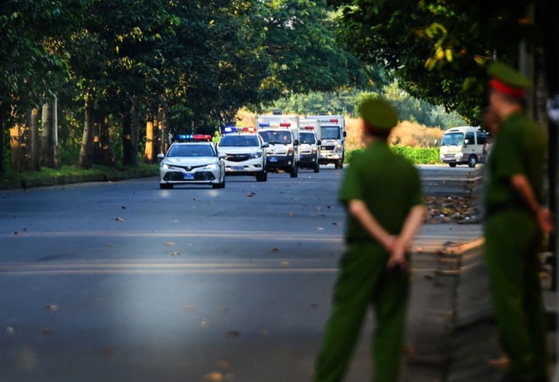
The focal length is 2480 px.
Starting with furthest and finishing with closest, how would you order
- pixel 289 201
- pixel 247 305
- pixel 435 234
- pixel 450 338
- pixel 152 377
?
1. pixel 289 201
2. pixel 435 234
3. pixel 247 305
4. pixel 450 338
5. pixel 152 377

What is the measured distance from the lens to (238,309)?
2117 cm

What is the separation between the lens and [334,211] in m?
50.2

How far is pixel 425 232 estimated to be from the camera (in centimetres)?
3762

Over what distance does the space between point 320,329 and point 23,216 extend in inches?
1040

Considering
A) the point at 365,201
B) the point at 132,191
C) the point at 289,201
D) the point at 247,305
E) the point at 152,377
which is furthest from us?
the point at 132,191

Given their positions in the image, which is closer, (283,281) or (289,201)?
(283,281)

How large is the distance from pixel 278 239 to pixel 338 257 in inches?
207

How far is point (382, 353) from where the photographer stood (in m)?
12.0

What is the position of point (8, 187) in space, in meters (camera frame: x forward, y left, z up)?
(71.77, 7.84, 0.10)

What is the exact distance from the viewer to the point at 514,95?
42.0ft

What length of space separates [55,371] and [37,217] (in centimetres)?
2911

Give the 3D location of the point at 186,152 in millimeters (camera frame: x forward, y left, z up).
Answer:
(74576, 2801, 1144)

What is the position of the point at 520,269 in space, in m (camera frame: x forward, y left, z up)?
(12.71, -1.24, -0.40)

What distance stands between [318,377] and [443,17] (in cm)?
1523

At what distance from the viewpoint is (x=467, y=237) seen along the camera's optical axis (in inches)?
1390

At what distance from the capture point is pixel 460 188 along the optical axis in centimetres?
7860

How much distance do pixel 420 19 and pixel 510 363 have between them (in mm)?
35357

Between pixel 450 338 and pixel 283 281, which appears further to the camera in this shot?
pixel 283 281

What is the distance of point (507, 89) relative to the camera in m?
12.8

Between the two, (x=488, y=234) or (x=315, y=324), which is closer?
(x=488, y=234)

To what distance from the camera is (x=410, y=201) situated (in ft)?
39.8

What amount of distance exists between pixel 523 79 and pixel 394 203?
3.95ft
